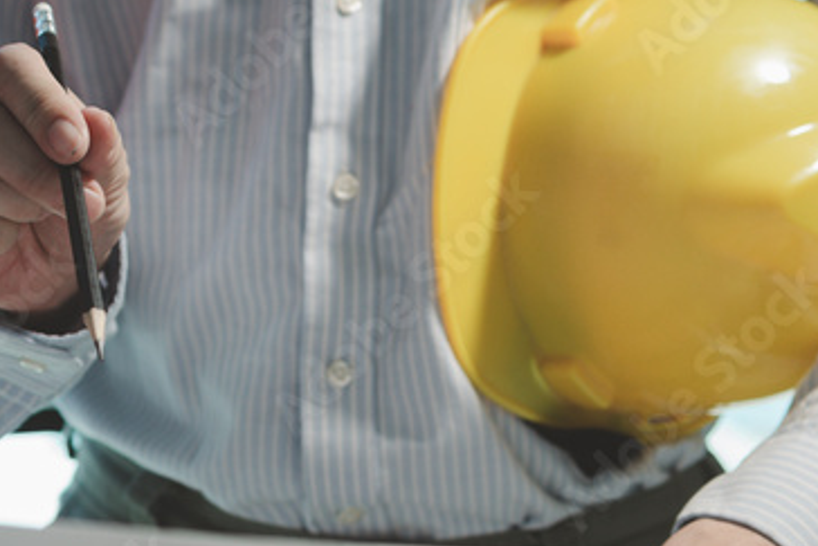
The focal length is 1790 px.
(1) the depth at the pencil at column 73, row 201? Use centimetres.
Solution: I'd say 71.3 cm.
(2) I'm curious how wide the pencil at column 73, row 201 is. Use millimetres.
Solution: Best guess: 7 mm.
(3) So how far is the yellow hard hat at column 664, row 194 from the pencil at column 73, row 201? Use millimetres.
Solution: ~261 mm
